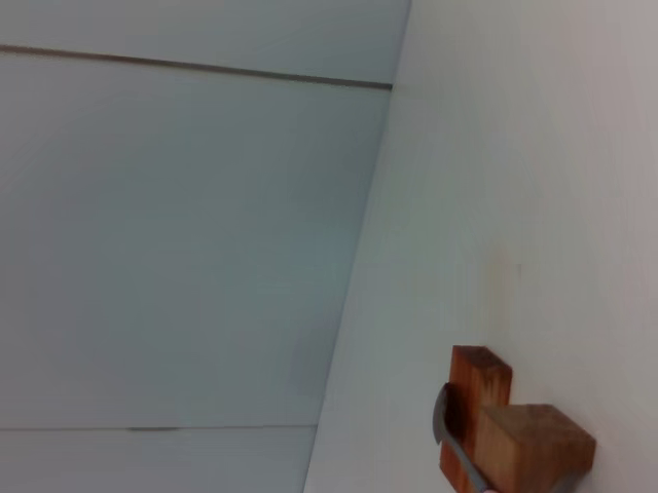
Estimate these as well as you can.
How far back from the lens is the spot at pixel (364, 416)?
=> That's 51.9 cm.
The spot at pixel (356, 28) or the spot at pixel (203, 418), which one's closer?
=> The spot at pixel (356, 28) is closer.
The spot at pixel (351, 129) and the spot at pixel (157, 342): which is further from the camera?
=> The spot at pixel (157, 342), I'd say.
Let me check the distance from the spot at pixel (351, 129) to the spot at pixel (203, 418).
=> My estimate is 37.1 cm.
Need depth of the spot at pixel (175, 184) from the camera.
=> It's 51.9 cm away.
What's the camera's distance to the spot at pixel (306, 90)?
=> 49.0 cm from the camera.
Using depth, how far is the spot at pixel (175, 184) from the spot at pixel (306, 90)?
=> Close to 13.4 cm.
